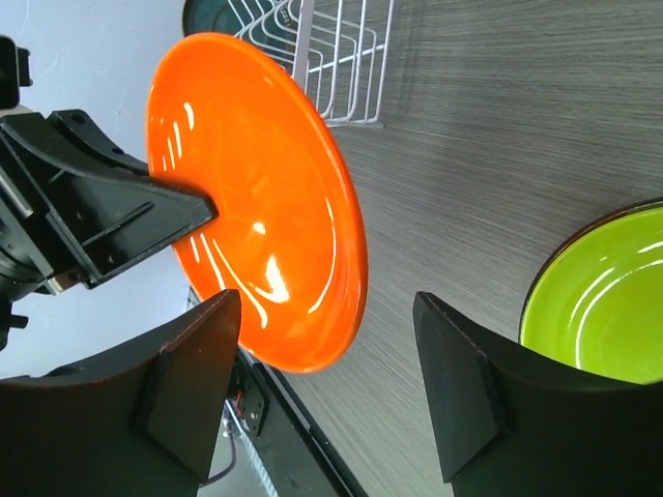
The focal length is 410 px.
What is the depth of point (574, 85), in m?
0.24
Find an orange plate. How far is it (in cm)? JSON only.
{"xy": [235, 135], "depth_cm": 18.6}
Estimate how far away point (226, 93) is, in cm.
17.1
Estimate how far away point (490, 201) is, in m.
0.28
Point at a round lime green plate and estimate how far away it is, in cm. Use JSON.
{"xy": [593, 316], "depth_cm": 21.4}
